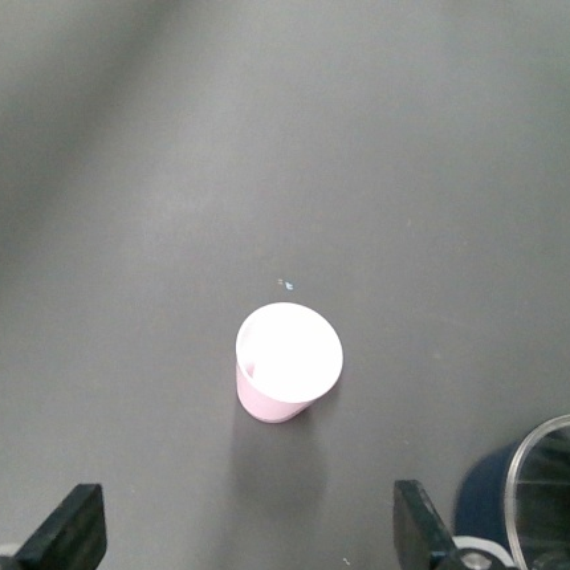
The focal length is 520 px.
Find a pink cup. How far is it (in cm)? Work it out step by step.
Pixel: (289, 357)
Edge pixels: (289, 304), (289, 418)
Span in pixels = 418 - 304 = 114 px
True span ≈ 8.4 cm
Depth = focal length · true span / span in pixels = 520 · 8.4 / 114 = 38.3 cm
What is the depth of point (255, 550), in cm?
37.1
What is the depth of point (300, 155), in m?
0.565
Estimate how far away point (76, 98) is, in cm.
54.0
